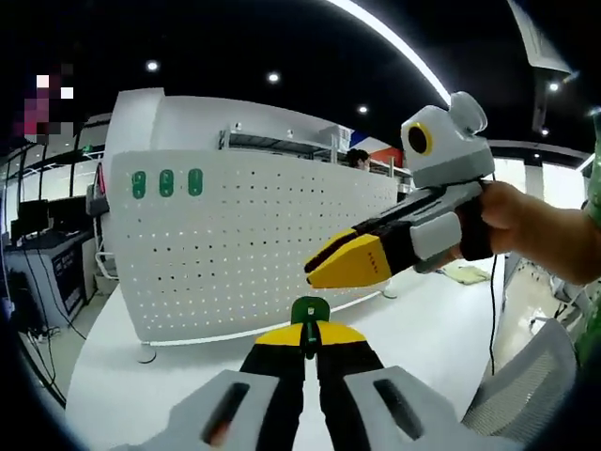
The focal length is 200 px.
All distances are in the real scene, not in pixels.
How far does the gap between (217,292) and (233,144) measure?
8.304ft

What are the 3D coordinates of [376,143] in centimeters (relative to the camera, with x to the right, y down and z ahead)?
(159.9, -196.6, 401.6)

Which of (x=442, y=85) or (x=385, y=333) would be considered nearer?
(x=385, y=333)

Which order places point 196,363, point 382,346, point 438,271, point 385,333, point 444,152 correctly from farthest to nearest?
point 438,271 > point 385,333 > point 382,346 > point 196,363 > point 444,152

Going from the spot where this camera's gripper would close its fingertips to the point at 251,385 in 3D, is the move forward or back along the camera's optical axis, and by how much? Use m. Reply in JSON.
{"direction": "back", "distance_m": 0.077}

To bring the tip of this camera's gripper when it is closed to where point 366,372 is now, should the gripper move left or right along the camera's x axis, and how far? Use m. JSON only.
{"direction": "right", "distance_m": 0.023}

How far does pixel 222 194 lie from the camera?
315mm

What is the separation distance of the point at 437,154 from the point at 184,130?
2.91m

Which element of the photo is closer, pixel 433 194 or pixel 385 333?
pixel 433 194

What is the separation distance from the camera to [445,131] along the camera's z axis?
0.332ft

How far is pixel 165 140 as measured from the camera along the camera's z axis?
6.377 ft

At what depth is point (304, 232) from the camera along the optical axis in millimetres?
414

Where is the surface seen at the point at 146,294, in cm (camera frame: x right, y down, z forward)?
(-28.8, 11.7, 25.7)

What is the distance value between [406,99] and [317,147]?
76.02 inches

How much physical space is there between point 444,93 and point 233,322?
3048 millimetres

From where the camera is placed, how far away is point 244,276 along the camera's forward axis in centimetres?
35.8

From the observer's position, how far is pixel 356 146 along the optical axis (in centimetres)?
369.5

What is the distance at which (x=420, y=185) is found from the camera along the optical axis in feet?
0.52

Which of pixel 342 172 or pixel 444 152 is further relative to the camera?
pixel 342 172

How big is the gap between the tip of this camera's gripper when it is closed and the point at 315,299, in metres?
0.01

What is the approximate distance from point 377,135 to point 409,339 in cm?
455.9

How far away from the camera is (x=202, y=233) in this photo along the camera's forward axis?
30.6 cm

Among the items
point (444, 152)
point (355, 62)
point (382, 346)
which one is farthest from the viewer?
point (355, 62)

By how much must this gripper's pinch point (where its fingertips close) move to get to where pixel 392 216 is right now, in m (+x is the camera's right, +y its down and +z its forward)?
(0.069, -0.060, 0.017)

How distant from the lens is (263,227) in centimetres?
36.5

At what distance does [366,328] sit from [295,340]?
411 mm

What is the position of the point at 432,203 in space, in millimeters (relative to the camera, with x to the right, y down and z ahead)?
(84, -17, 112)
